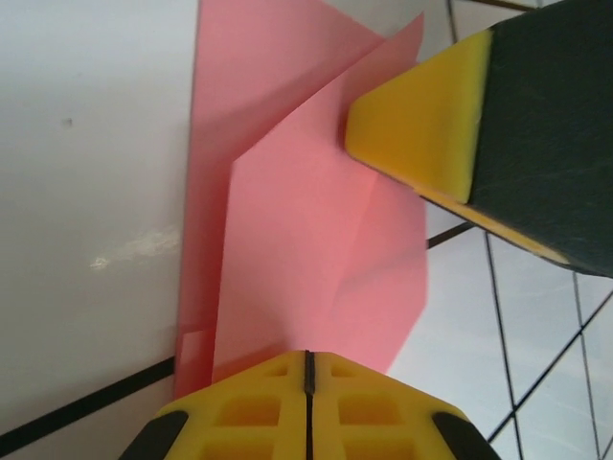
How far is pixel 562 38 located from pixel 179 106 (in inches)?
3.24

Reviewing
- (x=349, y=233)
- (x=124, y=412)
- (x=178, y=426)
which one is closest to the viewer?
(x=178, y=426)

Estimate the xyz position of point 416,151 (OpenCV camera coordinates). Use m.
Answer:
(0.026, -0.019, 0.087)

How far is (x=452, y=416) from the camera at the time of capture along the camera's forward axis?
63 millimetres

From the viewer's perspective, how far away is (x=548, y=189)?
0.075m

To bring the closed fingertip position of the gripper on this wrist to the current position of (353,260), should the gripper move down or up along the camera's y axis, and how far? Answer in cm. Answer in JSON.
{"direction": "up", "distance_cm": 2.5}

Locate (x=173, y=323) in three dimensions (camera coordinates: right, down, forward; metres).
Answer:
(-0.031, 0.022, 0.089)

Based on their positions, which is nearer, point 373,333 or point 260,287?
point 260,287

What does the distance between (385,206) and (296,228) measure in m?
0.040

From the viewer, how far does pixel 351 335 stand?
0.403 ft

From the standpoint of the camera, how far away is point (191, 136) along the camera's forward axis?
93 mm

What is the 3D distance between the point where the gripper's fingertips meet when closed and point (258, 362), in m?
0.016

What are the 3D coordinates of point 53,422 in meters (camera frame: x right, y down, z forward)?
(-0.050, 0.038, 0.075)

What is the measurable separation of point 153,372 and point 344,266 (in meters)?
0.062

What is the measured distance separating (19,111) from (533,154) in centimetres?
10.1

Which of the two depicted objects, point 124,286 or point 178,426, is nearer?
point 178,426

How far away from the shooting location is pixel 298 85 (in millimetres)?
113

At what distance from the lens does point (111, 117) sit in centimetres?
8.2

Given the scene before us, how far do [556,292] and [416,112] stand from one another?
19.5 cm

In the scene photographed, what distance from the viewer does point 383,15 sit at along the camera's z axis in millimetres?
137

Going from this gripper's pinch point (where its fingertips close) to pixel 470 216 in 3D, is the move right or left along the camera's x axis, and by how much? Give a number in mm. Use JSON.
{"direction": "right", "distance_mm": 41}

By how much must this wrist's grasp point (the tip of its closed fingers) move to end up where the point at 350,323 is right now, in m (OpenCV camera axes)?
(0.013, -0.005, 0.029)

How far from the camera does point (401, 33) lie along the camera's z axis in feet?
0.450

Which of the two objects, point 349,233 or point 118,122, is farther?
point 349,233

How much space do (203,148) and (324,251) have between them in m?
0.047

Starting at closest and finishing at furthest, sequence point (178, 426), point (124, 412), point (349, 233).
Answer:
point (178, 426) → point (124, 412) → point (349, 233)

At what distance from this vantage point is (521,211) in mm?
77
